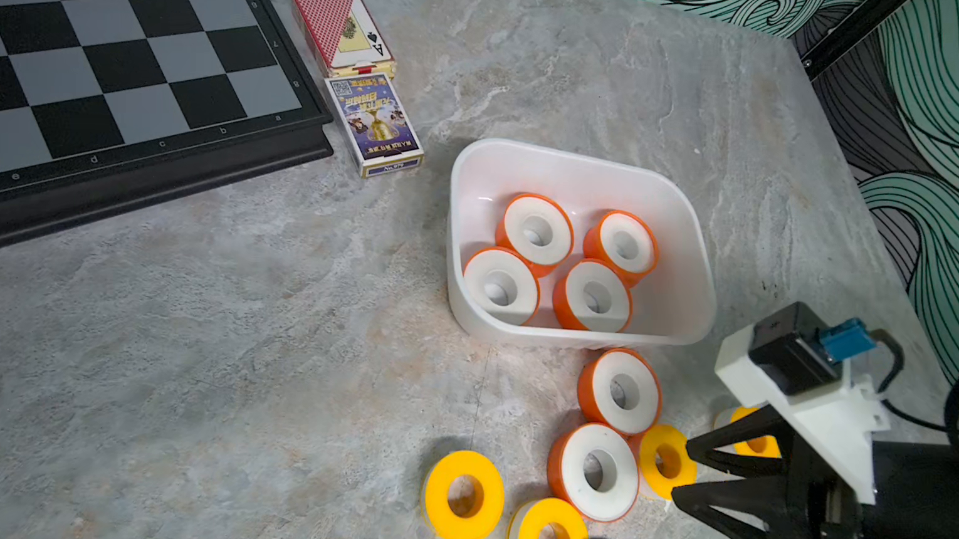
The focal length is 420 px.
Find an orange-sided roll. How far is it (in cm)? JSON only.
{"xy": [618, 242], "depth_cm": 43.5}
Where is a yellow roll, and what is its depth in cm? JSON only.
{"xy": [464, 529], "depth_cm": 29.9}
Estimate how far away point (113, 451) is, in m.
0.263
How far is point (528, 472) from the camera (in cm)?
34.3
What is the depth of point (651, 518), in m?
0.357
